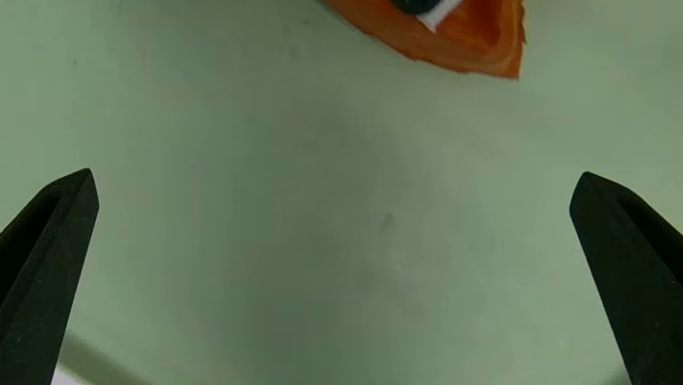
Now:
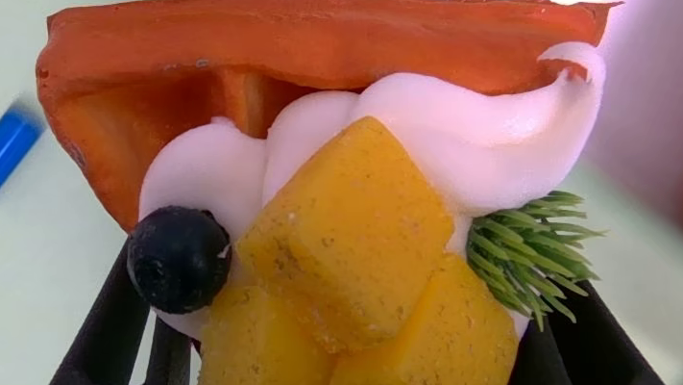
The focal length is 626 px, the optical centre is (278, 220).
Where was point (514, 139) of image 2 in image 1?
out of view
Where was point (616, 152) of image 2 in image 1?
out of view
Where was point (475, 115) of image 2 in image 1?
out of view
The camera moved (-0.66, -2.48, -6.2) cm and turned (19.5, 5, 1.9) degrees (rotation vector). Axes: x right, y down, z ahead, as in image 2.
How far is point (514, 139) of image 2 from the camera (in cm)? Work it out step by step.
In image 1: out of view, so can't triangulate
Depth by eye ≈ 8.2 cm
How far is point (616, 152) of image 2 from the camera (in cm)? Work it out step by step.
In image 1: out of view, so can't triangulate
Depth by eye ≈ 26.6 cm
